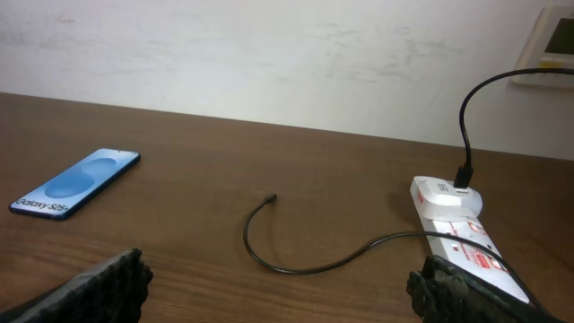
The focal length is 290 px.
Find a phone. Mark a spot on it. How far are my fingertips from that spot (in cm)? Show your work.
Where the fingertips would meet: pixel (283, 267), depth ≈ 9.5 cm
Phone: pixel (52, 202), depth ≈ 35.0 cm
Forward = object depth - fingertip depth = 35.0 - 9.5 = 25.5 cm
Right of the fingertips ≈ -28.2 cm
Down from the fingertips ≈ 1.6 cm
Distance = √(forward² + right² + down²) = √(25.5² + (-28.2)² + 1.6²) = 38.1 cm
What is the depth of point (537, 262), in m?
0.335
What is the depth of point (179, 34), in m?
0.569
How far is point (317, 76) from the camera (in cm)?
57.4
